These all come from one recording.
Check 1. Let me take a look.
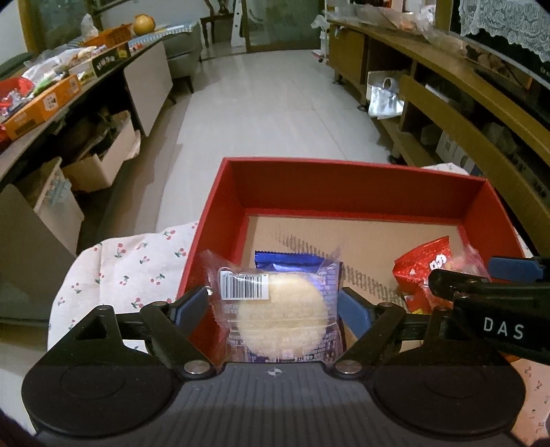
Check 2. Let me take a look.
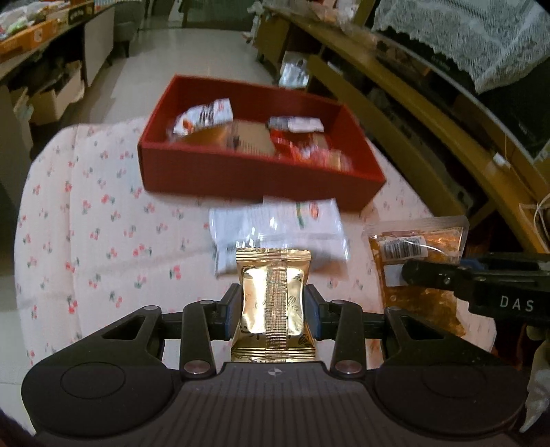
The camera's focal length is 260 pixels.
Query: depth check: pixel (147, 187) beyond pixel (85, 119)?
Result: No
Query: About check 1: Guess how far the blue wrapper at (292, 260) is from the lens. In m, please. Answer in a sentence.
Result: The camera is 0.225m from the blue wrapper at (292, 260).
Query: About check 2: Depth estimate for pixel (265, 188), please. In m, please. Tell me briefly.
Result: 0.291m, roughly.
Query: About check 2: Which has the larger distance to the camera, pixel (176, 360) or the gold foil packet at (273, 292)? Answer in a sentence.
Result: Pixel (176, 360) is further away.
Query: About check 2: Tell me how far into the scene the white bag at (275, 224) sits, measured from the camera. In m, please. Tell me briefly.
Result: About 0.259m.
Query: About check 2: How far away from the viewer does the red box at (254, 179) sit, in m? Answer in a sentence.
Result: I'd say 0.279m.
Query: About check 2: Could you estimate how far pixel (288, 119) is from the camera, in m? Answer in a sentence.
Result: Pixel (288, 119) sits about 0.347m away.
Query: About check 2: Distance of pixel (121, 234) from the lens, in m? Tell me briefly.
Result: 0.236m.
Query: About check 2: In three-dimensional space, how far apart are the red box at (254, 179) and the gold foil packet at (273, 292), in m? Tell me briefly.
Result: 0.157m
